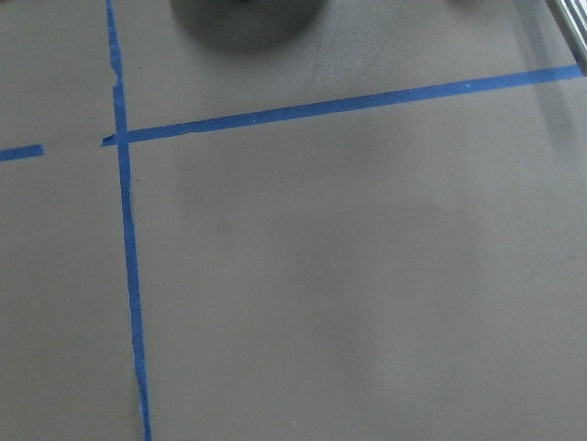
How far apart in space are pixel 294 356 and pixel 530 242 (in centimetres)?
20.1

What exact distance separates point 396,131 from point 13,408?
1.288 ft

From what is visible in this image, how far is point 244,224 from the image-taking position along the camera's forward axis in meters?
0.343

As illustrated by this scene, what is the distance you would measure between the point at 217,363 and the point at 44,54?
304 millimetres

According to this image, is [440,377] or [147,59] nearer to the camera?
[440,377]

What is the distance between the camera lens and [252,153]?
0.345 metres

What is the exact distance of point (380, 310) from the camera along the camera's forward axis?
32.9 centimetres

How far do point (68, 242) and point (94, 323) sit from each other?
2.84 inches

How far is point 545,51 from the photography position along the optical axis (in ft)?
1.069

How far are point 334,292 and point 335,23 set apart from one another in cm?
21.6

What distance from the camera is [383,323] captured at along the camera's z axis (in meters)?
0.328

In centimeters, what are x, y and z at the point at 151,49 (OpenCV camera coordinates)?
(-12.1, -14.4, 35.9)

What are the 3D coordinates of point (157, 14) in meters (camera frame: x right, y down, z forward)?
(-0.117, -0.174, 0.360)

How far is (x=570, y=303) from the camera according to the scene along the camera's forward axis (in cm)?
31.5

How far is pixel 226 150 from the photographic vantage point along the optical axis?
1.142 feet

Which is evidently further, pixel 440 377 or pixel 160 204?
pixel 160 204

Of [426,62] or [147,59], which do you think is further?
[147,59]

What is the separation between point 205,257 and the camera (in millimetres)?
346

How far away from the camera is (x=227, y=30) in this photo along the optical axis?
1.157 feet

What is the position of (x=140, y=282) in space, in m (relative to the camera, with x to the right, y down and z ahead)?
(-0.127, 0.052, 0.350)

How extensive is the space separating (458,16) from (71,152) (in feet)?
1.103
